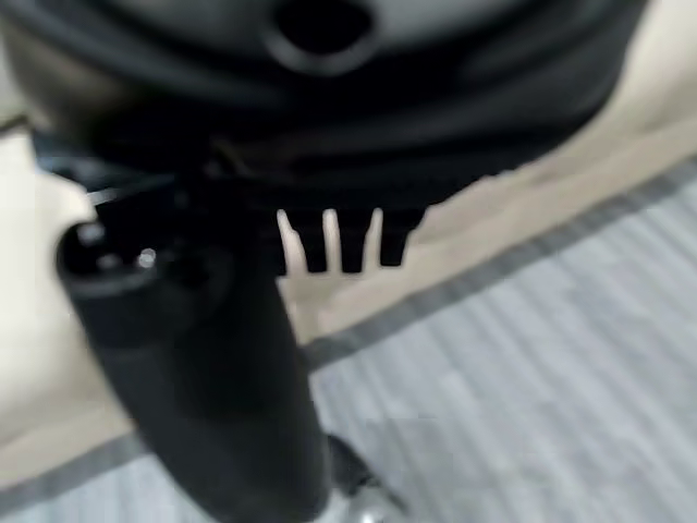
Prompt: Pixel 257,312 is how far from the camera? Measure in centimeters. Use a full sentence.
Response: In this image, the depth of pixel 257,312 is roughly 7.1 centimeters.

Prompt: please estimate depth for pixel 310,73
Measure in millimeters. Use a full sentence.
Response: The depth of pixel 310,73 is 44 millimeters.

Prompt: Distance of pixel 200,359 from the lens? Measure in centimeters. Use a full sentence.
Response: The distance between the lens and pixel 200,359 is 6.5 centimeters.

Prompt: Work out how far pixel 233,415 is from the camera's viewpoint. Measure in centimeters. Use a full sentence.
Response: From the viewpoint of this photo, pixel 233,415 is 7.6 centimeters away.

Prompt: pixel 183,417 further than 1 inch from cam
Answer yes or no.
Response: yes

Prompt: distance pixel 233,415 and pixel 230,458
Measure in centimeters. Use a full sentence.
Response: Pixel 233,415 and pixel 230,458 are 1.5 centimeters apart.

